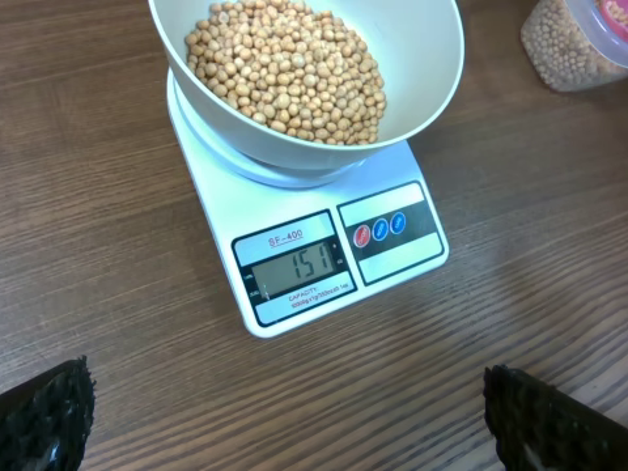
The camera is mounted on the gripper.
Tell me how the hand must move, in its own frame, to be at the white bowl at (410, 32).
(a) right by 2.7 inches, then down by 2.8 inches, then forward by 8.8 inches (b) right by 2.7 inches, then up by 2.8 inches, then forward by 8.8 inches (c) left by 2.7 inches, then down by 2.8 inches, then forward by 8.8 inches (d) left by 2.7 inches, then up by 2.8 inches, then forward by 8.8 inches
(b)
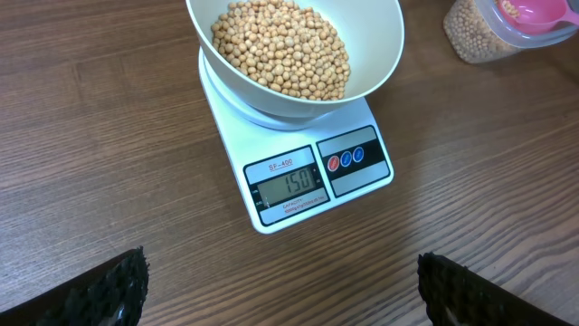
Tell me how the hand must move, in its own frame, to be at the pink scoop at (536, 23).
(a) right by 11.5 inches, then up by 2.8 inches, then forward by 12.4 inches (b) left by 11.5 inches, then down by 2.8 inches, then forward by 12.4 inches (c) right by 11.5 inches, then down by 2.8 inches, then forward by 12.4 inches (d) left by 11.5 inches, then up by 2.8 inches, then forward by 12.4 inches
(a)
